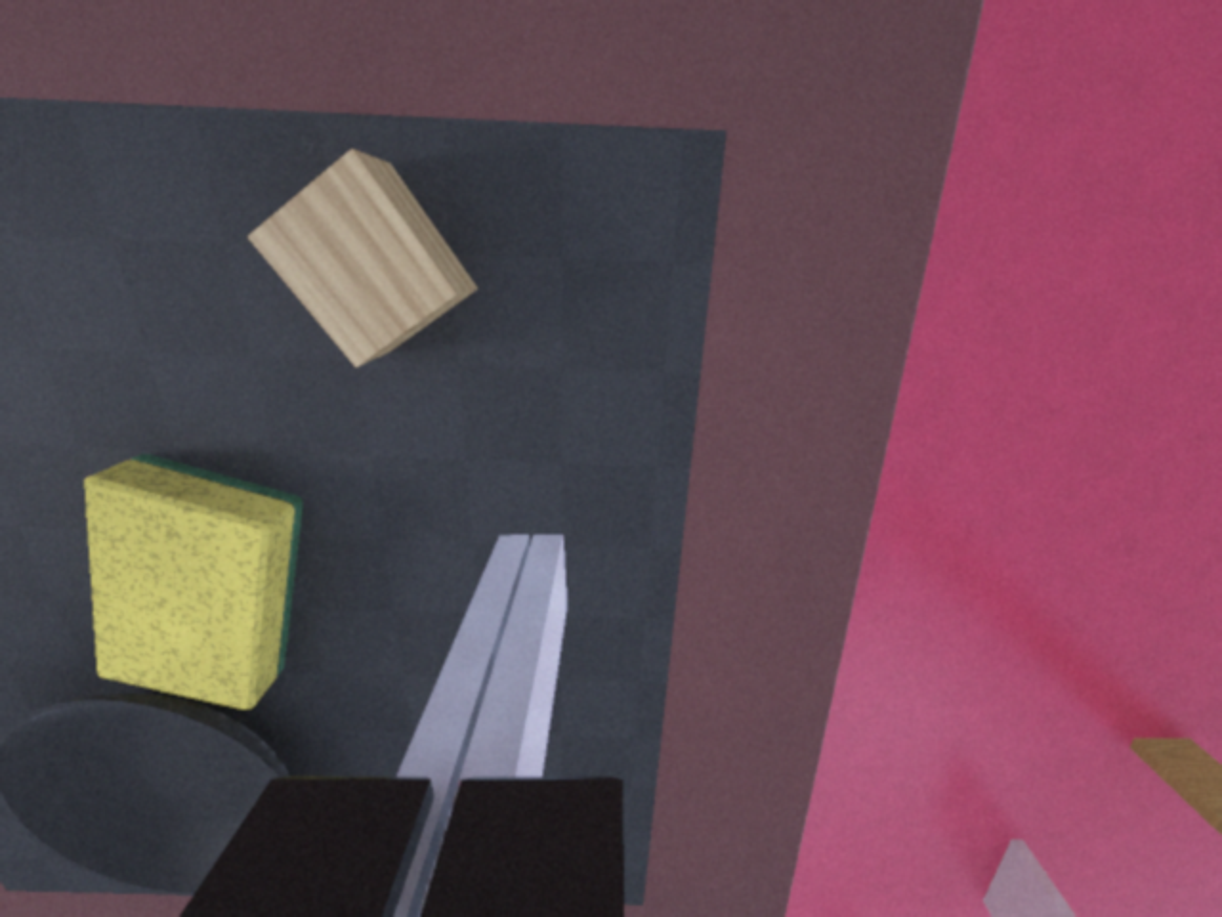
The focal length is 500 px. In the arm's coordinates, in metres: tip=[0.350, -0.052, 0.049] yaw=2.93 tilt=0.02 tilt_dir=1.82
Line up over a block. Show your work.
Block: pixel (363, 256)
Spot straight below the gripper: (574, 403)
Error right in the image ≈ -0.064 m
Error up in the image ≈ 0.058 m
Image right, in the arm's axes = (cos(yaw), sin(yaw)) = (cos(2.93), sin(2.93)) = (-0.978, 0.210)
Image up, in the arm's axes = (-sin(yaw), cos(yaw)) = (-0.210, -0.978)
Move = error right × image right + error up × image up = -0.064 × (-0.978, 0.210) + 0.058 × (-0.210, -0.978) = (0.050, -0.070) m
Goal = tip + move = (0.350, -0.052) + (0.050, -0.070) = (0.400, -0.122) m
Length of the move = √(0.050² + (-0.070)²) = 0.086 m
Lined up to begin with (within 0.02 m)? 0.086 ≥ 0.02, so no
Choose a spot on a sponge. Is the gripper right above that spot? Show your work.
Sponge: pixel (191, 579)
Spot straight below the gripper: (574, 403)
Error right in the image ≈ -0.161 m
Error up in the image ≈ -0.067 m
Image right, in the arm's axes = (cos(yaw), sin(yaw)) = (cos(2.93), sin(2.93)) = (-0.978, 0.210)
Image up, in the arm's axes = (-sin(yaw), cos(yaw)) = (-0.210, -0.978)
Move = error right × image right + error up × image up = -0.161 × (-0.978, 0.210) + (-0.067) × (-0.210, -0.978) = (0.172, 0.032) m
Goal = tip + move = (0.350, -0.052) + (0.172, 0.032) = (0.522, -0.020) m
Length of the move = √(0.172² + 0.032²) = 0.175 m
Lined up (within 0.02 m)? 0.175 ≥ 0.02, so no
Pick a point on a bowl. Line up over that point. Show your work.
Bowl: pixel (134, 786)
Spot straight below the gripper: (574, 403)
Error right in the image ≈ -0.265 m
Error up in the image ≈ -0.227 m
Image right, in the arm's axes = (cos(yaw), sin(yaw)) = (cos(2.93), sin(2.93)) = (-0.978, 0.210)
Image up, in the arm's axes = (-sin(yaw), cos(yaw)) = (-0.210, -0.978)
Move = error right × image right + error up × image up = -0.265 × (-0.978, 0.210) + (-0.227) × (-0.210, -0.978) = (0.307, 0.166) m
Goal = tip + move = (0.350, -0.052) + (0.307, 0.166) = (0.657, 0.114) m
Length of the move = √(0.307² + 0.166²) = 0.349 m
Lined up to begin with (within 0.02 m)? 0.349 ≥ 0.02, so no
